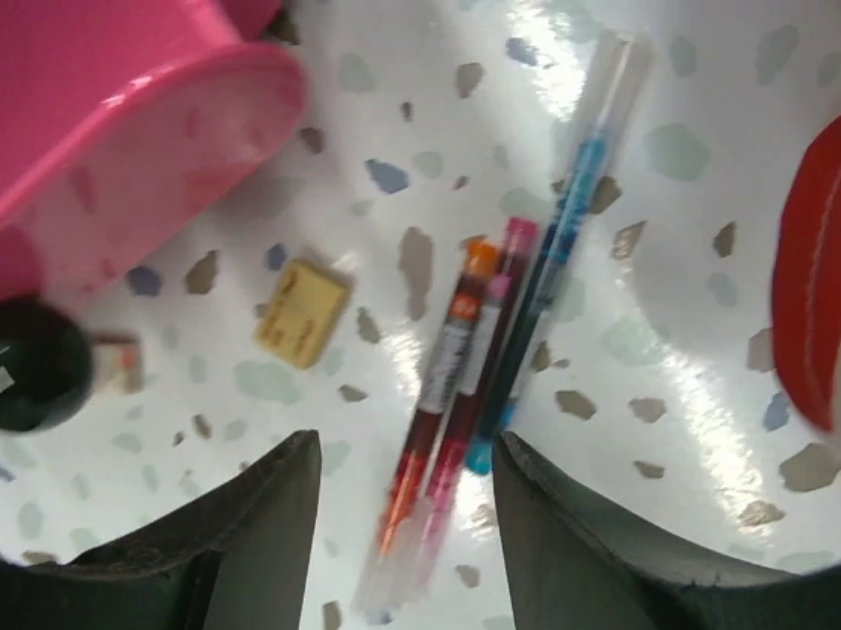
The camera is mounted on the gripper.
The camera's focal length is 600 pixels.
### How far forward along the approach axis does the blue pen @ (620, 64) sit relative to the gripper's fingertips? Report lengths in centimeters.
roughly 10.3 centimeters

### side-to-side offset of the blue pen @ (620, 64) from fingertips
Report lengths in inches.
2.6 inches right

